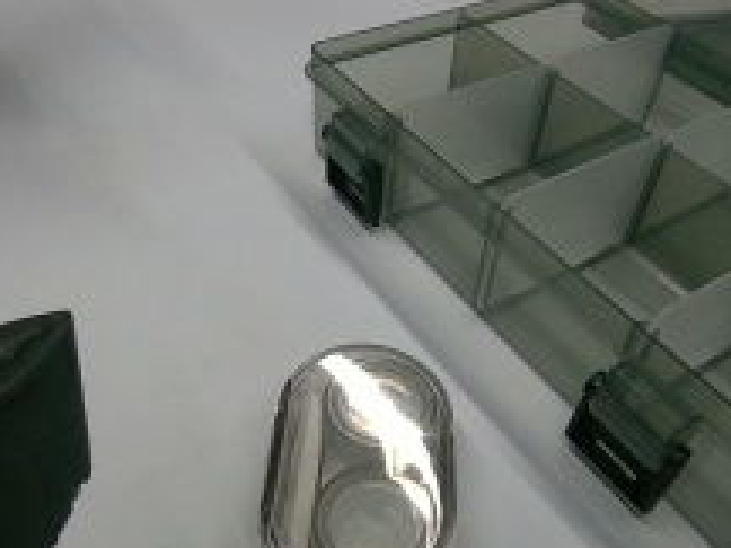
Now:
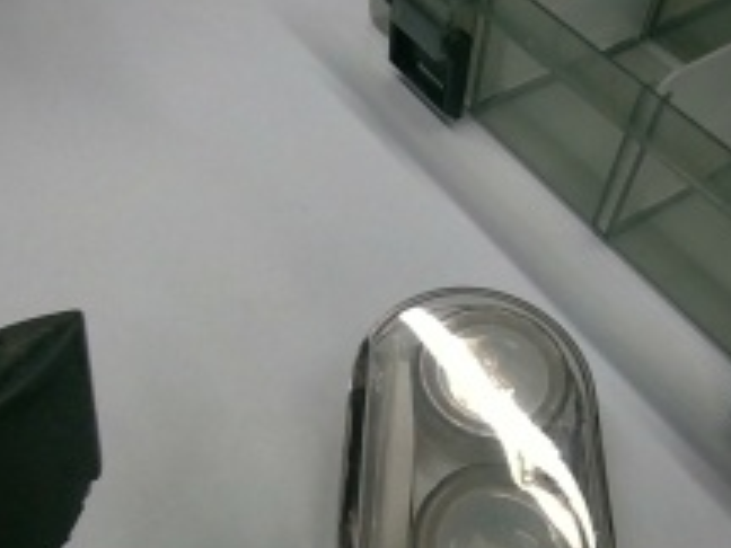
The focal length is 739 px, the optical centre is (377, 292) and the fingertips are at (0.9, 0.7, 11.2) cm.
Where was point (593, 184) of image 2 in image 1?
[472, 277]
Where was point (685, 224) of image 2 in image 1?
[541, 309]
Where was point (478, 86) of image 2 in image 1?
[391, 203]
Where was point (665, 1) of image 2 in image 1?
[539, 142]
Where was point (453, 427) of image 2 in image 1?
[348, 439]
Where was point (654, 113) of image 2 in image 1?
[500, 223]
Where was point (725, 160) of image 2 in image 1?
[552, 259]
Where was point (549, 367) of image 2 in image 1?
[423, 399]
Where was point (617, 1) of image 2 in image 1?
[502, 142]
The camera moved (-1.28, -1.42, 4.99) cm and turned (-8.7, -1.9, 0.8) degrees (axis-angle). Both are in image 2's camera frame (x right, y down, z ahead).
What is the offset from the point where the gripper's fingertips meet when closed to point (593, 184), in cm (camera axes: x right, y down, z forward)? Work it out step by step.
Same point in image 1: (472, 277)
Lens distortion: small
Without the rotation = (472, 277) rotated by (8.7, 1.9, -0.8) degrees = (498, 162)
Disparity in x = 498 − 593 = -95 px
Pixels from centre = 498 − 377 = 121 px
Depth = (focal length × move right − pixels from centre × move ahead) / disparity = (739 × (-1.28) − 121 × 4.99) / (-95) = (-945.92 − 603.79) / (-95) = -1549.71 / (-95) = 16.3 cm
Right of the camera = (x − centre x) × depth / focal length = (593 − 377) × 16.3 / 739 = 4.8 cm
Down from the camera = (y − centre y) × depth / focal length = (184 − 292) × 16.3 / 739 = -2.4 cm
From the fingertips = (right, down, depth) − fingertips = (4.8, -2.4, 16.3) − (0.9, 0.7, 11.2) = (3.9, -3.1, 5.1) cm
Between the fingers? no
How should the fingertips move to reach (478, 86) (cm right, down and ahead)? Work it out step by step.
Same point in image 1: (391, 203)
Lens distortion: small
Without the rotation = (391, 203) rotated by (8.7, 1.9, -0.8) degrees = (414, 86)
Disparity in x = 414 − 478 = -64 px
Pixels from centre = 414 − 377 = 37 px
Depth = (focal length × move right − pixels from centre × move ahead) / disparity = (739 × (-1.28) − 37 × 4.99) / (-64) = (-945.92 − 184.63) / (-64) = -1130.55 / (-64) = 17.7 cm
Right of the camera = (x − centre x) × depth / focal length = (478 − 377) × 17.7 / 739 = 2.4 cm
Down from the camera = (y − centre y) × depth / focal length = (86 − 292) × 17.7 / 739 = -4.9 cm
From the fingertips = (right, down, depth) − fingertips = (2.4, -4.9, 17.7) − (0.9, 0.7, 11.2) = (1.5, -5.6, 6.5) cm
Between the fingers? no
